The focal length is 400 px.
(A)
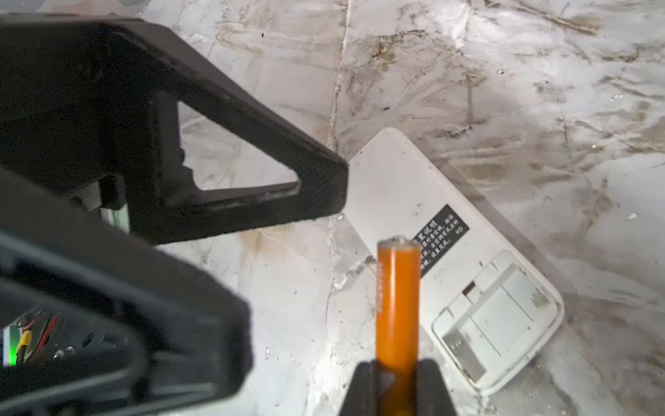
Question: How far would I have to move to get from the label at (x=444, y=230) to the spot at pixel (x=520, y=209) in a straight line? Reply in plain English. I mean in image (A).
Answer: As the crow flies, the label at (x=444, y=230) to the spot at pixel (x=520, y=209) is 1.6 inches.

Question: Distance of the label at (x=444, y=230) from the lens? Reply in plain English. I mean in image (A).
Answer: In camera coordinates, the label at (x=444, y=230) has a depth of 7.6 inches.

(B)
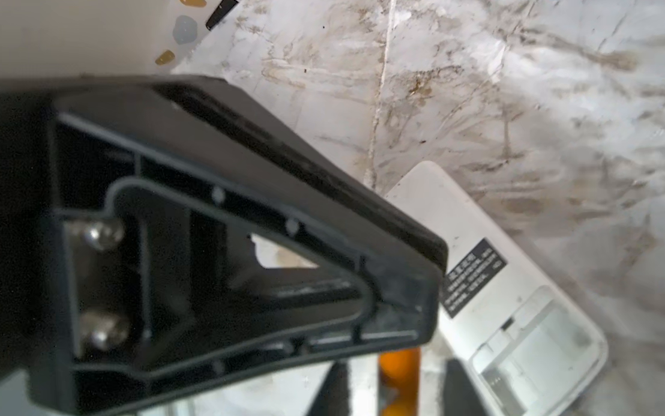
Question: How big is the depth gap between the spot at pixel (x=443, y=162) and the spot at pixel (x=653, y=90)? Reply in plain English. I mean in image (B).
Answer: The spot at pixel (x=443, y=162) is farther from the camera than the spot at pixel (x=653, y=90) by 2.5 inches.

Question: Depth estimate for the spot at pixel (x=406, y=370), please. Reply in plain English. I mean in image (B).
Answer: The photo places the spot at pixel (x=406, y=370) at a depth of 3.8 inches.

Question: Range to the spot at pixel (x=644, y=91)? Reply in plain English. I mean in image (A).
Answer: Measured from the camera, the spot at pixel (x=644, y=91) is 6.9 inches away.

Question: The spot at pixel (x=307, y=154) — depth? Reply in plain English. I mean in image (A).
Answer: Along the camera's viewing axis, the spot at pixel (x=307, y=154) is 4.5 inches out.

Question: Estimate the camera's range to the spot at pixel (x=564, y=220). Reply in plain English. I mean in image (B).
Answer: The spot at pixel (x=564, y=220) lies at roughly 7.7 inches from the camera.

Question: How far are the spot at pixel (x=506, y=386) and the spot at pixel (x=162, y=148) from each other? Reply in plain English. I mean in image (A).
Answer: The spot at pixel (x=162, y=148) lies at a distance from the spot at pixel (x=506, y=386) of about 6.4 inches.

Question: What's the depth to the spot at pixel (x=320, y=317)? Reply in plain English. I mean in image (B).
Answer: The z-distance from the camera to the spot at pixel (x=320, y=317) is 3.6 inches.

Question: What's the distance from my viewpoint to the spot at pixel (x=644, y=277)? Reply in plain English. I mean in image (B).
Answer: The distance between the camera and the spot at pixel (x=644, y=277) comes out to 6.5 inches.

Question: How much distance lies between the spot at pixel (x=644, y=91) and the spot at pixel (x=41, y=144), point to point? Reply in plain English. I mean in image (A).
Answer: The distance separating the spot at pixel (x=644, y=91) and the spot at pixel (x=41, y=144) is roughly 9.4 inches.

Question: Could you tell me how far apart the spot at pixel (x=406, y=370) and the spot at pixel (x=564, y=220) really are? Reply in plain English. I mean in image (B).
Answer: The spot at pixel (x=406, y=370) and the spot at pixel (x=564, y=220) sit about 5.6 inches from each other.

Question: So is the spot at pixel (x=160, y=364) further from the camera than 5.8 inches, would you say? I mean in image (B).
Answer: no

